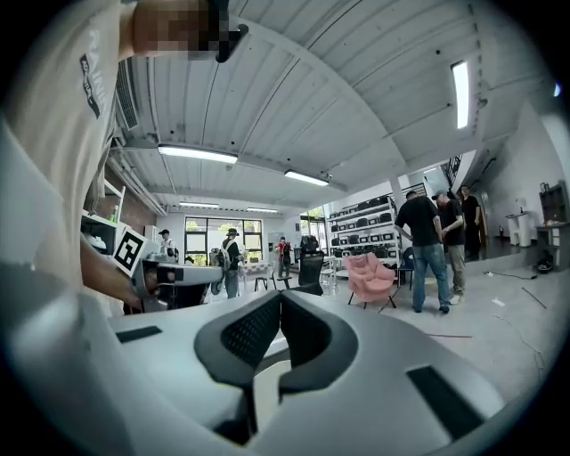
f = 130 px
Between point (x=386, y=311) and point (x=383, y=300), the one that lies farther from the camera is point (x=383, y=300).
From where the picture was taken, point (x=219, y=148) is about 2.14m away.
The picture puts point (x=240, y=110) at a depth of 1.47m.
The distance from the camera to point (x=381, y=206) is 2.75m.
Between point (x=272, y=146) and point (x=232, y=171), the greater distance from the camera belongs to point (x=232, y=171).
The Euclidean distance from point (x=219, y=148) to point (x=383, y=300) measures 4.03m.
